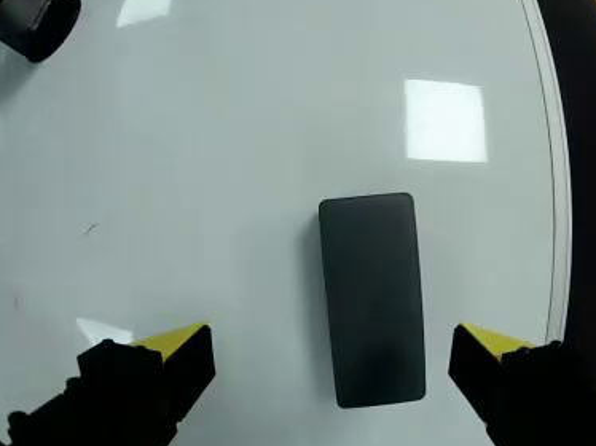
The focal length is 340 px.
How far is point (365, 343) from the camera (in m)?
0.150
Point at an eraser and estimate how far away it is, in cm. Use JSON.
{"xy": [370, 298], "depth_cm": 15.2}
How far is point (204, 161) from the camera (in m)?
0.202
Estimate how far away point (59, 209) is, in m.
0.203
